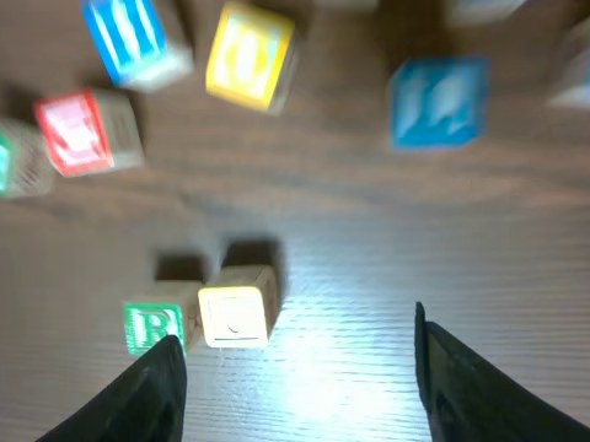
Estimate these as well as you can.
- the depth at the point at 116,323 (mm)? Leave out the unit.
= 233
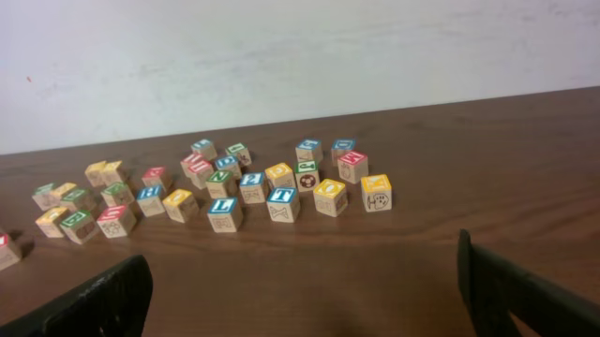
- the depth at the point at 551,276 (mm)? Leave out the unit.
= 253
